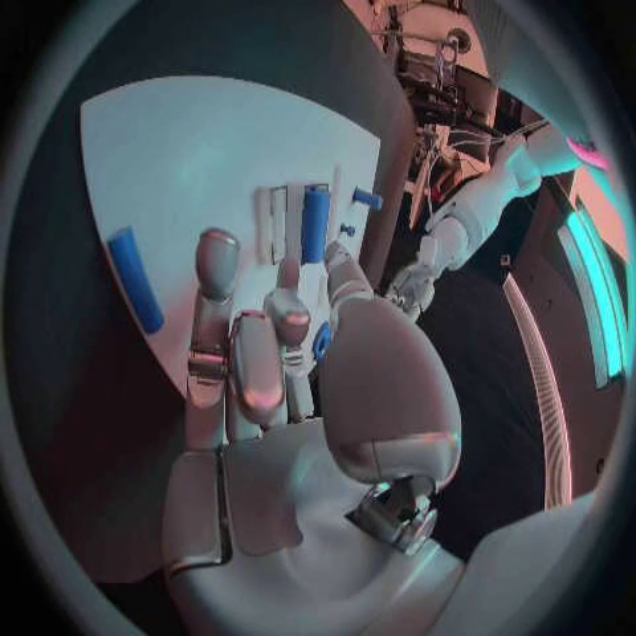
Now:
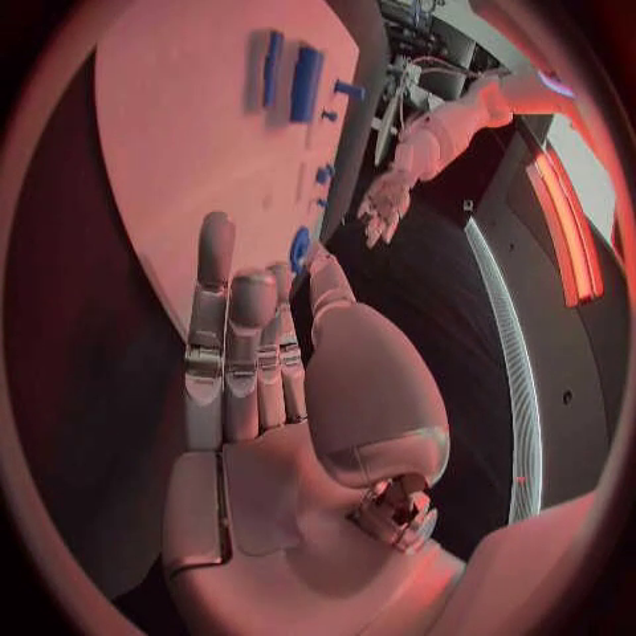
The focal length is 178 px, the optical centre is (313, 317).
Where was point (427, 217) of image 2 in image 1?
[463, 278]
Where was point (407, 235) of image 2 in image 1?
[443, 300]
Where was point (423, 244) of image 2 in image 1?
[458, 308]
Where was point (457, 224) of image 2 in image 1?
[495, 281]
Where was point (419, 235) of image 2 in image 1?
[454, 298]
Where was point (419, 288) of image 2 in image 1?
[452, 358]
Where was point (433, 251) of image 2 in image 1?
[469, 314]
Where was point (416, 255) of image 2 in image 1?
[451, 321]
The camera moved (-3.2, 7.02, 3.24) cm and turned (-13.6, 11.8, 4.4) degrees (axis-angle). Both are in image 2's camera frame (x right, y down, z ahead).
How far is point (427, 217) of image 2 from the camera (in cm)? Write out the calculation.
Match in image 1: (463, 278)
Lens distortion: too large to triangulate
Depth by eye ≈ 189.5 cm
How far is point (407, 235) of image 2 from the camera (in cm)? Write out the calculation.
Match in image 1: (443, 300)
Lens distortion: too large to triangulate
Depth by eye ≈ 150.3 cm
